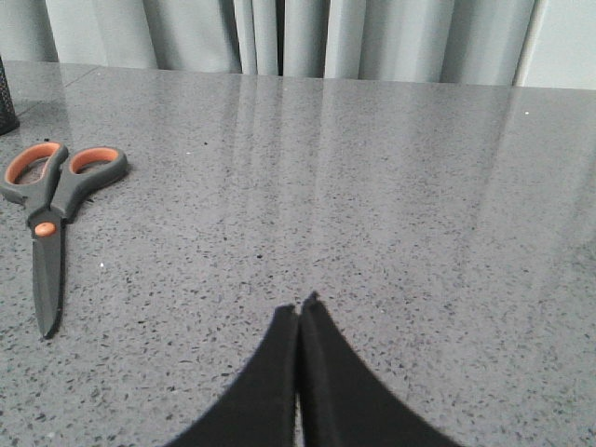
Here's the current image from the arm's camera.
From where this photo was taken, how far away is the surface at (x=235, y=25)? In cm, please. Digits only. 63.4
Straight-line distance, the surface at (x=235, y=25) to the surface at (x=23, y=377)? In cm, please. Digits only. 55.9
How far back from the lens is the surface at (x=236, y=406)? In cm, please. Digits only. 7.1
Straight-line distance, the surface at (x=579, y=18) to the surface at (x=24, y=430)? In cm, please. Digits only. 71.3
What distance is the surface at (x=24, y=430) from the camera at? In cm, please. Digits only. 16.0
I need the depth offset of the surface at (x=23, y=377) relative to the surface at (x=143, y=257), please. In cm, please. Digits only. -7.1
